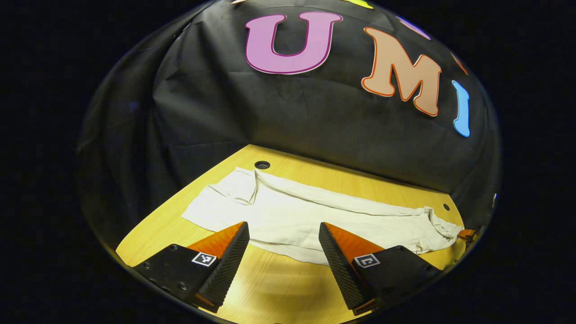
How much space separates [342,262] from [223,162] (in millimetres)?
505

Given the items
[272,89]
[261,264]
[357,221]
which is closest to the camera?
[261,264]

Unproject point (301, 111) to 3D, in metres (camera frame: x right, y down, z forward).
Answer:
(0.041, -0.187, 0.413)

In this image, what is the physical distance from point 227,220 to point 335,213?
245mm

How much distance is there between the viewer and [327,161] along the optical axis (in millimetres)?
522

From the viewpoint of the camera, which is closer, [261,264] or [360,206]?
[261,264]

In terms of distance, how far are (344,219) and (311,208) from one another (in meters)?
0.08

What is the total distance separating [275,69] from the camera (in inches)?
13.40

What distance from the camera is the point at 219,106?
476 millimetres

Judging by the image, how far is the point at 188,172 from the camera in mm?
629

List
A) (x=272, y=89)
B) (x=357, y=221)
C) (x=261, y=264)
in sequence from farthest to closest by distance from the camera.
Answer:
(x=272, y=89)
(x=357, y=221)
(x=261, y=264)

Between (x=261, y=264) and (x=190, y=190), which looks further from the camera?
(x=190, y=190)

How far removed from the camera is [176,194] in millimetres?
310

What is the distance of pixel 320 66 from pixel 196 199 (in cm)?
51.5

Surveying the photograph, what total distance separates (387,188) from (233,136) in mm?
642

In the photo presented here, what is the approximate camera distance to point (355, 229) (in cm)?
26.5

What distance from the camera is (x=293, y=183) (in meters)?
0.37

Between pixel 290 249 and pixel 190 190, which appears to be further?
pixel 190 190

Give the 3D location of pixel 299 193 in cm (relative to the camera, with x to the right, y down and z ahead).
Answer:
(2.8, 8.0, 34.7)

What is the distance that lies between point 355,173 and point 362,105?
27.5 cm

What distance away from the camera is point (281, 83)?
367mm

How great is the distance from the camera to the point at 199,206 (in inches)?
11.25

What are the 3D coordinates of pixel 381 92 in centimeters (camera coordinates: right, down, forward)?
(26.2, -22.9, 29.3)
